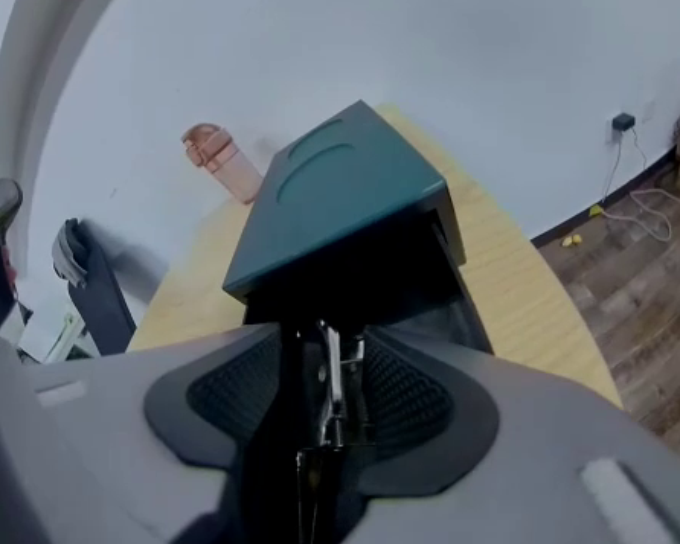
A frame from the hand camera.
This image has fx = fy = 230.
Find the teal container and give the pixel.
(342,195)
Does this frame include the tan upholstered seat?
No
